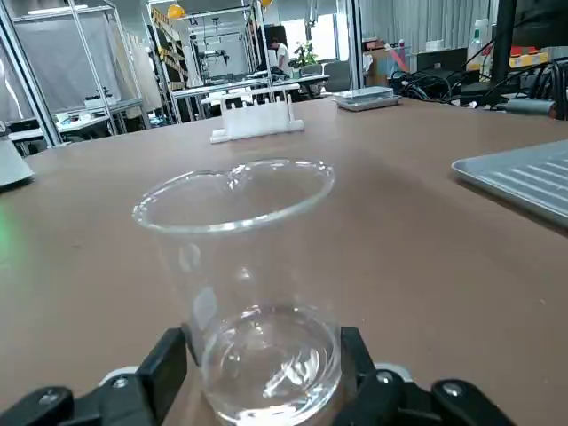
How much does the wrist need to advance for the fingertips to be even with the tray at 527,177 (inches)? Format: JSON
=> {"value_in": 7.7}
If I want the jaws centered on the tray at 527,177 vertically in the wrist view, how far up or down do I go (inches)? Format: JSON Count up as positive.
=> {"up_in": 2.8}
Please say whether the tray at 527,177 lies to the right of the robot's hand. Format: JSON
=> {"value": true}
